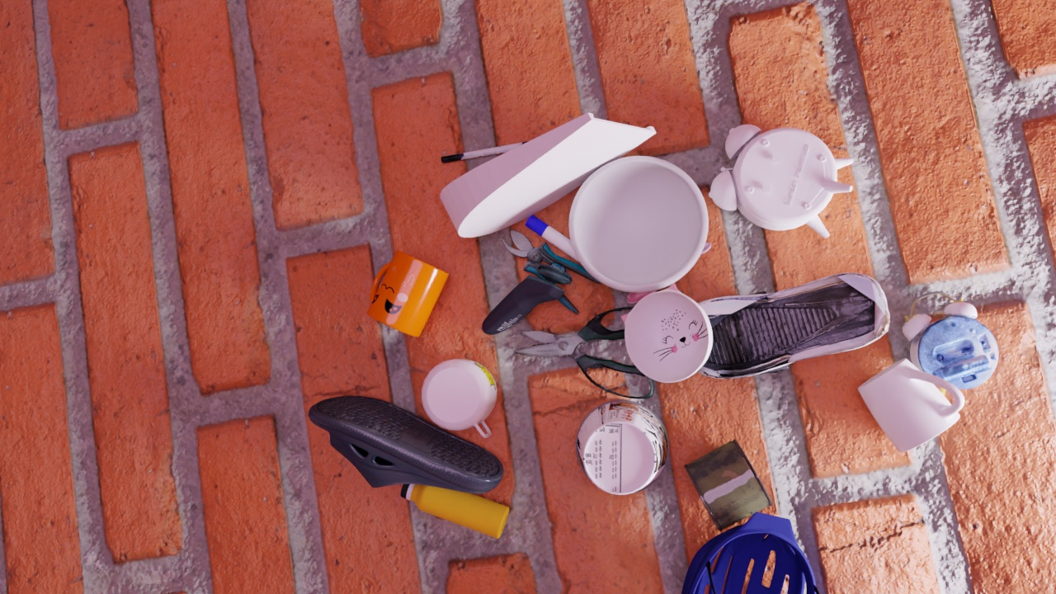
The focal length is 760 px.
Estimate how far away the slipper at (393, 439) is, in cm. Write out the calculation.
Edges: (312, 406), (488, 492)
Actual size across the view ≈ 26.1 cm
Apparent size = √((488 − 312)² + (492 − 406)²) = 196 px
Distance = focal length × actual size ÷ apparent size = 760 × 26.1 ÷ 196 = 101.2 cm
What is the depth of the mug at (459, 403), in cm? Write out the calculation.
Edges: (459, 358), (459, 430)
Actual size across the view ≈ 9.6 cm
Apparent size = 430 − 358 = 72 px
Distance = focal length × actual size ÷ apparent size = 760 × 9.6 ÷ 72 = 101.3 cm
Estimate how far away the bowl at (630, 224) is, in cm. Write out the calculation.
Edges: (569, 224), (708, 224)
Actual size across the view ≈ 18.3 cm
Apparent size = 708 − 569 = 139 px
Distance = focal length × actual size ÷ apparent size = 760 × 18.3 ÷ 139 = 100.1 cm
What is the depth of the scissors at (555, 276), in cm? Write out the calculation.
Edges: (504, 246), (576, 307)
Actual size across the view ≈ 12.9 cm
Apparent size = √((576 − 504)² + (307 − 246)²) = 94 px
Distance = focal length × actual size ÷ apparent size = 760 × 12.9 ÷ 94 = 104.3 cm
